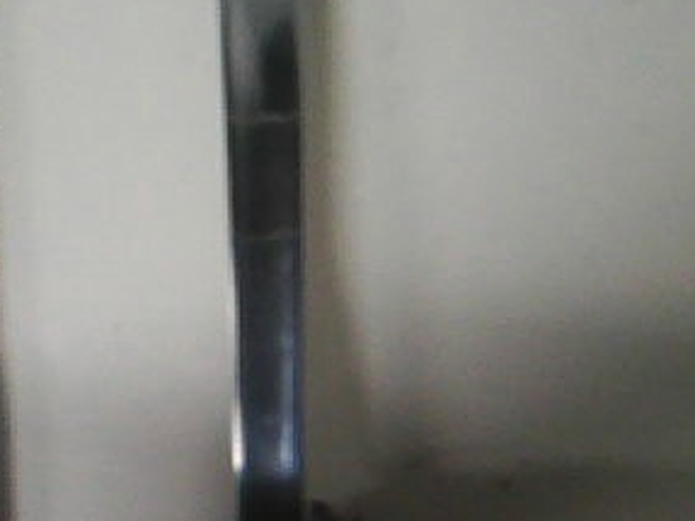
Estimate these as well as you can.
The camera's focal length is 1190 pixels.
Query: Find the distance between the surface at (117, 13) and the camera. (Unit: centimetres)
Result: 12.4 centimetres
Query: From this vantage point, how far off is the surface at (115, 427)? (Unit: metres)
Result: 0.130 metres
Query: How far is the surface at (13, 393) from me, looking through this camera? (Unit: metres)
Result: 0.133 metres
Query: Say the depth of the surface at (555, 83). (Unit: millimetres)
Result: 116 millimetres
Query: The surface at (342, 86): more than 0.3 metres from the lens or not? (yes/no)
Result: No
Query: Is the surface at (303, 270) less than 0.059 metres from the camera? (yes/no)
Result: No
